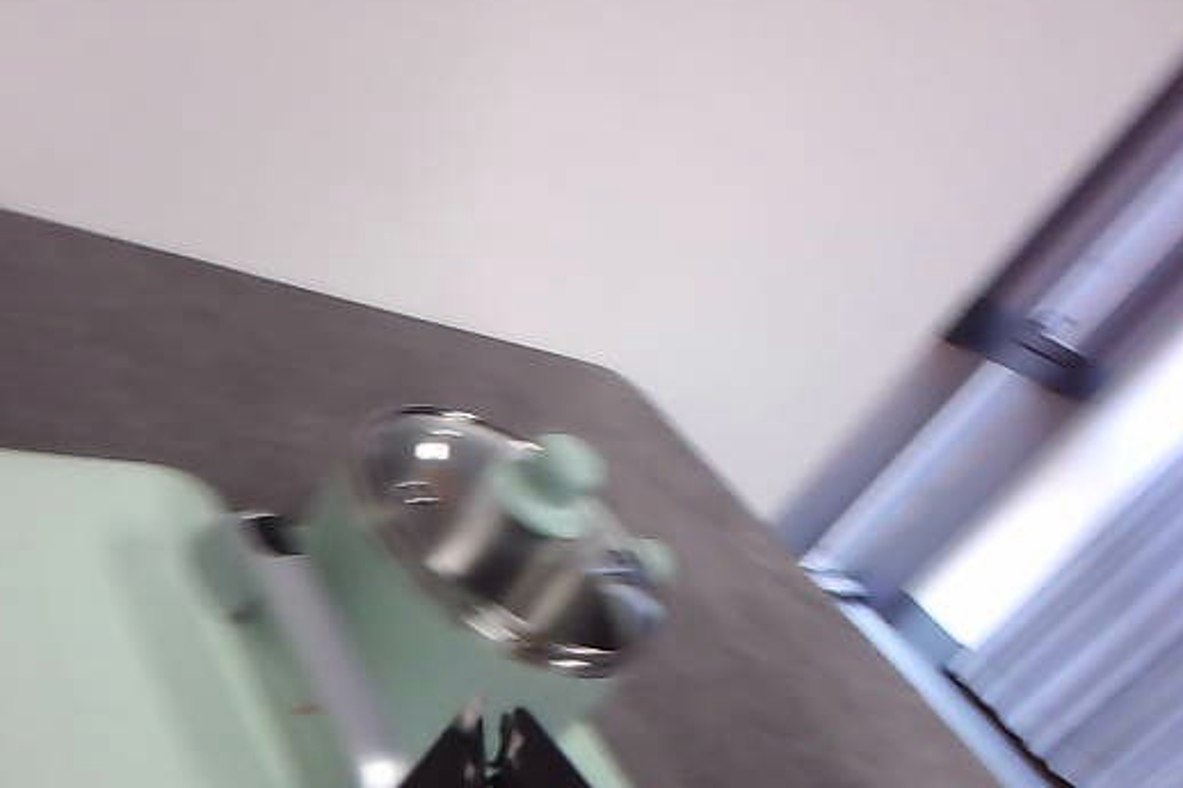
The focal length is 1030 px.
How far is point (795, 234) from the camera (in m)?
1.211
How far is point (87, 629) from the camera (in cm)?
35.3
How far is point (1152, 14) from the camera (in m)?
1.291
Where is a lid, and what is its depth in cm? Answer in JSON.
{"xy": [499, 524], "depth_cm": 43.2}
